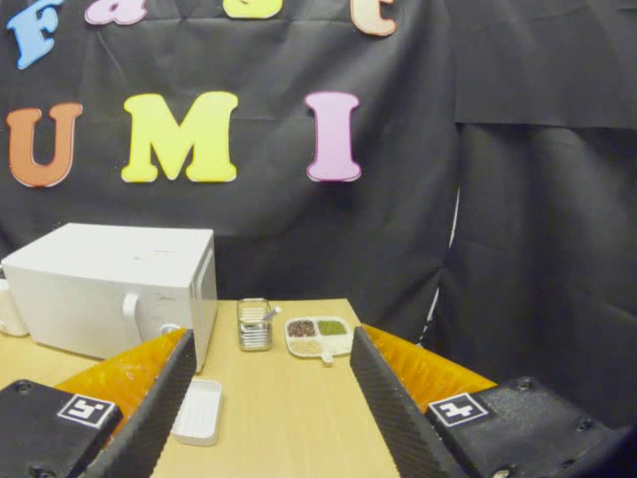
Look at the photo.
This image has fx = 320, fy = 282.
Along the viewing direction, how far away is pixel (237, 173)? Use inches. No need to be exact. 35 inches
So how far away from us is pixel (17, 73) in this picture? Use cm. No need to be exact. 52 centimeters
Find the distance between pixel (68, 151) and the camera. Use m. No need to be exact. 0.71 meters
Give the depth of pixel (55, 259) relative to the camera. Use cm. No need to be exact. 46 centimeters
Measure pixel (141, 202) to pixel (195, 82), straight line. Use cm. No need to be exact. 46 centimeters
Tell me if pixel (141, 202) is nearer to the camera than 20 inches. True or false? false
